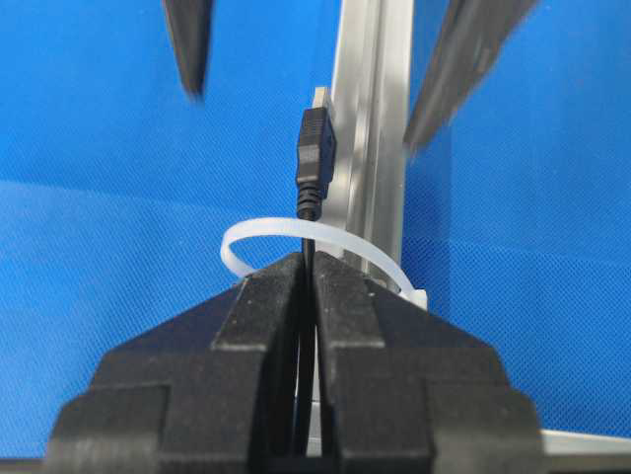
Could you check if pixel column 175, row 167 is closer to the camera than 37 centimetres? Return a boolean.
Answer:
true
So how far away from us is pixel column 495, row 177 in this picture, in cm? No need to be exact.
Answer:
Around 26 centimetres.
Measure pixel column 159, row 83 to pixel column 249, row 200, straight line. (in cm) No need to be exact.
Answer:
Straight line: 7 centimetres.
